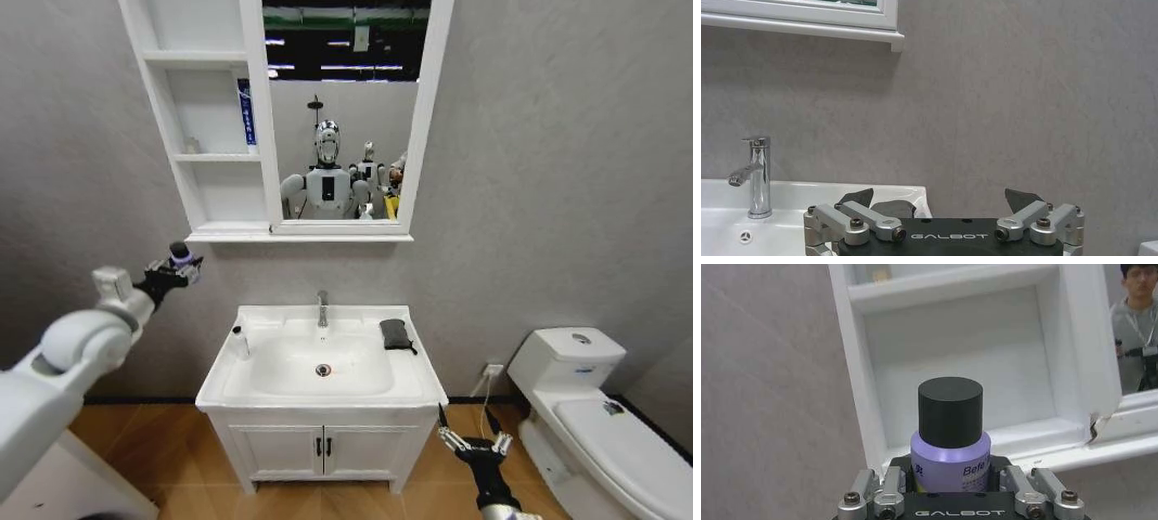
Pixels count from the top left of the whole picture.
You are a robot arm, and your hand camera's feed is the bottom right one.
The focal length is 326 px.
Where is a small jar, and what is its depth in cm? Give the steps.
Pixel: (878, 267)
Endpoints: (865, 271), (890, 267)
Apparent span = √((890 - 865)² + (271 - 267)²) = 25 px
True span ≈ 3.4 cm
Distance = focal length · true span / apparent span = 326 · 3.4 / 25 = 44.3 cm
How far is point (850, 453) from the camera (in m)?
0.495
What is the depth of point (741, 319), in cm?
47.8
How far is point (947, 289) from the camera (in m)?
0.419
